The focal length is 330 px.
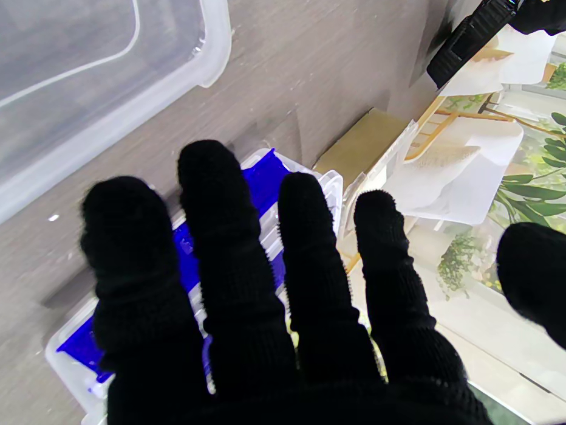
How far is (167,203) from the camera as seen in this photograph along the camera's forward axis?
0.210 meters

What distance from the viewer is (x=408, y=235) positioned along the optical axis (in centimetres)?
53.3

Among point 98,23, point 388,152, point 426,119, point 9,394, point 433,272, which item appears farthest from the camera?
point 426,119

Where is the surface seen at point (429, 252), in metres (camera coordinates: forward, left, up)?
(0.508, -0.235, -0.063)

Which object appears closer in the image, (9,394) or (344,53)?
(9,394)

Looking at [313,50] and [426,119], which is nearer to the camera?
[313,50]

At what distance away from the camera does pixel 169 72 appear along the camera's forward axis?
151 mm

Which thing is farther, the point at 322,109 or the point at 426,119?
the point at 426,119

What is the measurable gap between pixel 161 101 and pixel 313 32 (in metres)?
0.135

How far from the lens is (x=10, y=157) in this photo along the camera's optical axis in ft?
0.421

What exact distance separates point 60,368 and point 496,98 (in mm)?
871

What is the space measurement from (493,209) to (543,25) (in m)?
0.289

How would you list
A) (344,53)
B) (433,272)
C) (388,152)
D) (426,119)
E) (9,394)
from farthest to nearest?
(426,119) → (433,272) → (388,152) → (344,53) → (9,394)

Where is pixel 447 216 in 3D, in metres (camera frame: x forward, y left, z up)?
(0.537, -0.282, -0.006)

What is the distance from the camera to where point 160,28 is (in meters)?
0.142

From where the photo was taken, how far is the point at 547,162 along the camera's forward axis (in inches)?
22.48

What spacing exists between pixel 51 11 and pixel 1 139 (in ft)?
0.149

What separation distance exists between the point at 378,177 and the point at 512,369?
305 millimetres

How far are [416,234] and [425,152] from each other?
0.200 meters

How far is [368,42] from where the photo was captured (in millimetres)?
312

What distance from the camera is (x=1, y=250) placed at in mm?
147

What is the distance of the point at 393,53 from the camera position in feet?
1.250

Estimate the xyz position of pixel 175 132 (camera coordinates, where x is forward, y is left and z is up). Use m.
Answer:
(0.183, 0.056, 0.042)
